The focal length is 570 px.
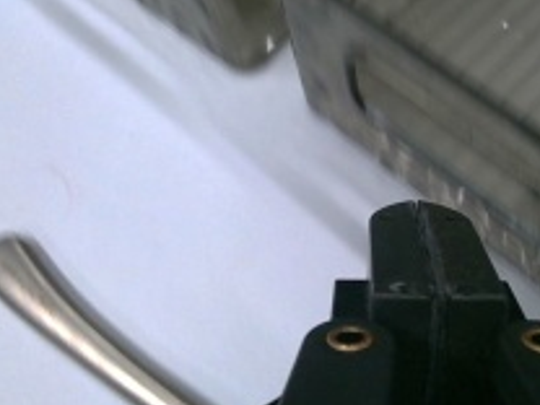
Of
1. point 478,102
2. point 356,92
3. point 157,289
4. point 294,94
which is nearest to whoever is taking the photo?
point 478,102

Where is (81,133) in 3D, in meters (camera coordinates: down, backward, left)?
(-0.027, -0.235, 0.072)

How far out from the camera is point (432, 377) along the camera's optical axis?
73 mm

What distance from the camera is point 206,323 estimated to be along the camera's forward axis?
0.192 m

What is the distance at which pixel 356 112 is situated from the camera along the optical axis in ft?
0.610

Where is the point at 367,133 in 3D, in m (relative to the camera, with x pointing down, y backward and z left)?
(-0.024, -0.192, -0.034)

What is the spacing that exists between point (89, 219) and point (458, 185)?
133mm

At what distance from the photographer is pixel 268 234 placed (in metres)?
0.200

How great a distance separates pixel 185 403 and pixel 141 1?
16.8 cm

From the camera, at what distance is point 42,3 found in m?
0.270

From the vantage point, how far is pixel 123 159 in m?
0.225

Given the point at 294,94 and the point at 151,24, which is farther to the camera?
the point at 151,24

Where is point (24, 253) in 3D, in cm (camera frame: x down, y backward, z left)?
(1.8, -21.1, 8.4)

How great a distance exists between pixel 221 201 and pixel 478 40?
118 mm

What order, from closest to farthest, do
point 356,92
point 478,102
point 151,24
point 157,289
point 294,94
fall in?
point 478,102 → point 356,92 → point 157,289 → point 294,94 → point 151,24

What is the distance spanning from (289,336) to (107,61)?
0.462 ft

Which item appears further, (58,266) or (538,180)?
(58,266)

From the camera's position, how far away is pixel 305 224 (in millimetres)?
199

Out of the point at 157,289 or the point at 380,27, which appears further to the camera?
the point at 157,289

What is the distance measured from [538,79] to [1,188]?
0.209 meters

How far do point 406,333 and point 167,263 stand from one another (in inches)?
5.56

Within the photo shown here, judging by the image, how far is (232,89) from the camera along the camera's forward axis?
0.749 ft

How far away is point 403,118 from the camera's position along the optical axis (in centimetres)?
16.2
